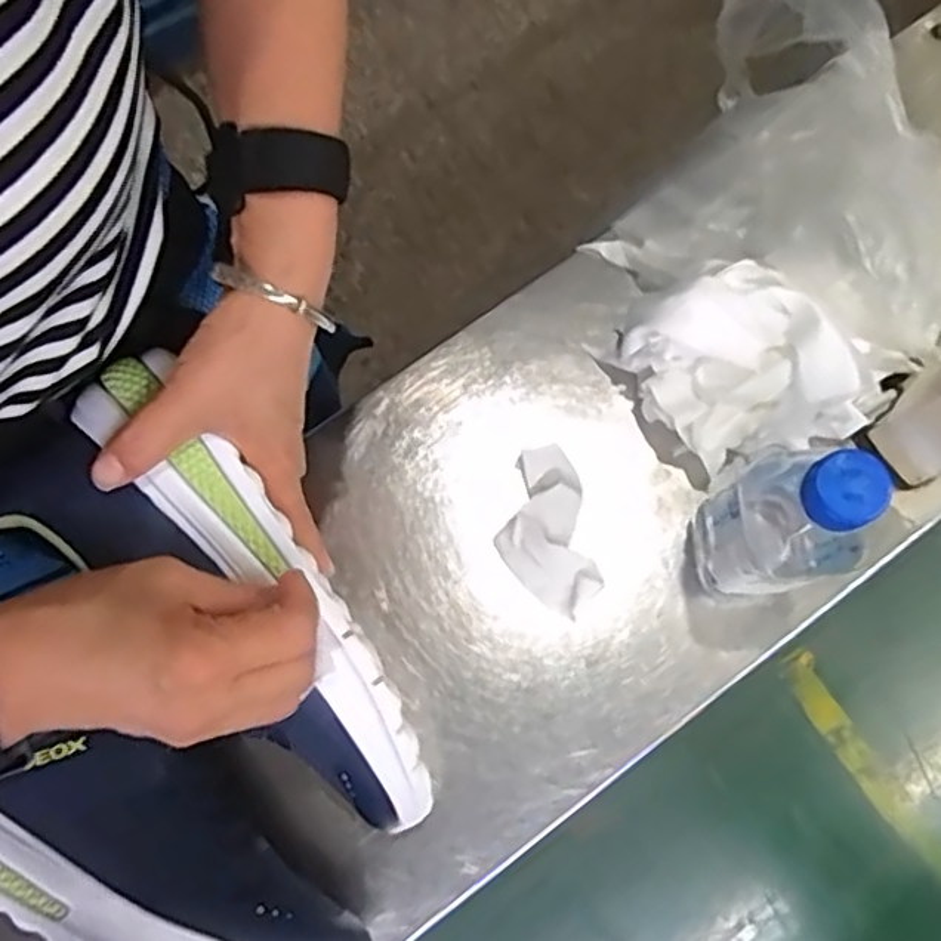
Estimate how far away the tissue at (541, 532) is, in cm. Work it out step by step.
Edges: (531, 448), (570, 619)
Physical span: about 10.3 cm
Span in pixels = sqrt((570 - 531)^2 + (619 - 448)^2) = 175 px
Focal length: about 850 px
Depth = focal length * physical span / span in pixels = 850 * 10.3 / 175 = 50.0 cm
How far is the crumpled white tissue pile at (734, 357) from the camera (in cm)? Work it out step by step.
Edges: (644, 416), (835, 325)
Physical span: about 12.5 cm
Span in pixels = sqrt((835 - 644)^2 + (416 - 325)^2) = 212 px
Depth = focal length * physical span / span in pixels = 850 * 12.5 / 212 = 50.1 cm
